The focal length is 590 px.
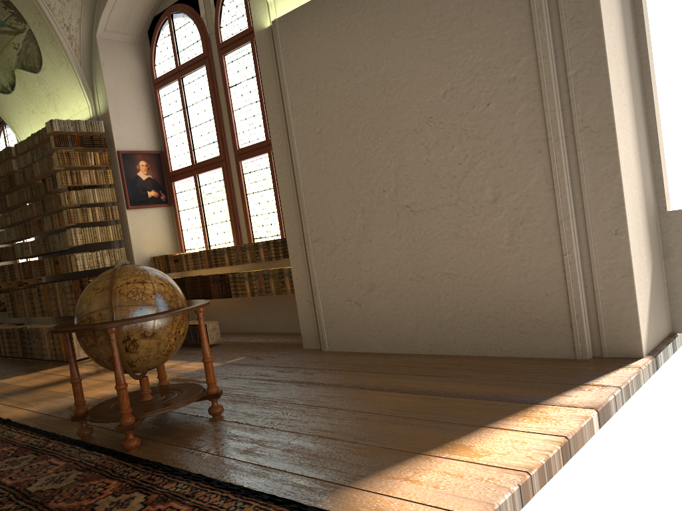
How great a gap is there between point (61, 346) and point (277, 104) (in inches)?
209

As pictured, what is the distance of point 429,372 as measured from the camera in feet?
17.7

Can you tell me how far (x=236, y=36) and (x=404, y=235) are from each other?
4651 mm

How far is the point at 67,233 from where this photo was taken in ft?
30.9

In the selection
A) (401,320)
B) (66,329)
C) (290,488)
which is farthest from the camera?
(401,320)

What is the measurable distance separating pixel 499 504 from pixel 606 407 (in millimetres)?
1535

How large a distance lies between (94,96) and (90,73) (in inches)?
14.8

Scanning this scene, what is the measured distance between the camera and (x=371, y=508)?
9.67 feet

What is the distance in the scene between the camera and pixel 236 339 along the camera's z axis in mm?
9135

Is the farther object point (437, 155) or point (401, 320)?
point (401, 320)

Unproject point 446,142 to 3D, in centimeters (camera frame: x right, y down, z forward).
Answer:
(101, -120, 567)

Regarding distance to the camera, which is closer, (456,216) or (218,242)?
(456,216)

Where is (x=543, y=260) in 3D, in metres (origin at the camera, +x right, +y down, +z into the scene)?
(1.79, -0.06, 5.20)

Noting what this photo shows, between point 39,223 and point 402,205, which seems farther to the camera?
point 39,223

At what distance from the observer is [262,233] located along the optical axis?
9125mm

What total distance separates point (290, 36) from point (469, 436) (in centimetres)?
506

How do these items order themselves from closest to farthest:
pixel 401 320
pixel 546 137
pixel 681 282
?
pixel 546 137
pixel 681 282
pixel 401 320

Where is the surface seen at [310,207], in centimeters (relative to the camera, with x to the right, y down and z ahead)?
(-37, -71, 701)

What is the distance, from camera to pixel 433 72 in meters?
5.66

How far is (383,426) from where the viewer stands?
4.15 metres

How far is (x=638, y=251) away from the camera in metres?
4.95

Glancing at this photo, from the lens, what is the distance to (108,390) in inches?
266

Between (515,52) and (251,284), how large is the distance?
4.86 metres
